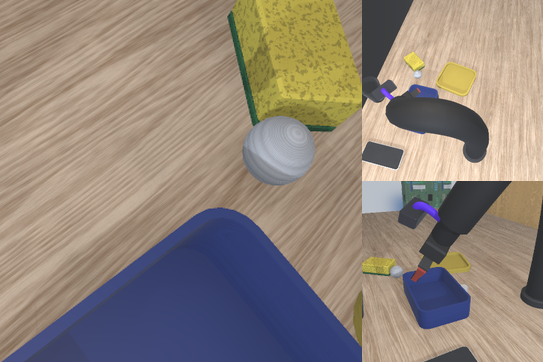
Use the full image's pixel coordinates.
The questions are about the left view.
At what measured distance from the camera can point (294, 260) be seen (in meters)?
0.283

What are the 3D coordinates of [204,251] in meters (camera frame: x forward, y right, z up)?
(0.257, 0.013, -0.038)

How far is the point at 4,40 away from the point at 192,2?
0.138 m

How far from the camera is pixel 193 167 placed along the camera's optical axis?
286mm

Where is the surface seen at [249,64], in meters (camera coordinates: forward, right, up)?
(0.321, 0.043, 0.074)

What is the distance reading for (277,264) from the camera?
0.726ft

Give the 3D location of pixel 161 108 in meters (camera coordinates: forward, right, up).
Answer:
(0.297, -0.012, 0.044)

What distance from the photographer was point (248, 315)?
0.254 metres

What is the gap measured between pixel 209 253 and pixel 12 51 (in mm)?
163

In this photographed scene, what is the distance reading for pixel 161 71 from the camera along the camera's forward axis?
1.016 ft

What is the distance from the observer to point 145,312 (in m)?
0.234

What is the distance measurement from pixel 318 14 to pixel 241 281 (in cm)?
18.5

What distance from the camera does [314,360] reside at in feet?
0.782

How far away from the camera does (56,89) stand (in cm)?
27.6

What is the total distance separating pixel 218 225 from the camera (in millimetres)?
229
